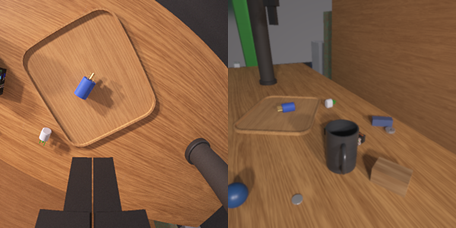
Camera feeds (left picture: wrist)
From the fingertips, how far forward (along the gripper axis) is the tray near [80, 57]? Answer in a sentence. For the fingertips to be even with the tray near [80, 57], the arm must advance 287 mm.
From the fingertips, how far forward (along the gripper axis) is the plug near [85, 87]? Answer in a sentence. For the fingertips to be even with the plug near [85, 87], the arm must advance 254 mm.
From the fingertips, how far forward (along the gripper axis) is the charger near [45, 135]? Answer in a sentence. For the fingertips to be even with the charger near [45, 135], the arm must advance 254 mm.
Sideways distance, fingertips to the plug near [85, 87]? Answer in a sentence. The sideways correction needed to align the end effector with the plug near [85, 87] is 17 mm to the left.
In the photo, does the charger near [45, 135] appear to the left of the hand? Yes
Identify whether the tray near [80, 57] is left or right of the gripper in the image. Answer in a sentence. The lateral correction needed for the tray near [80, 57] is to the left.
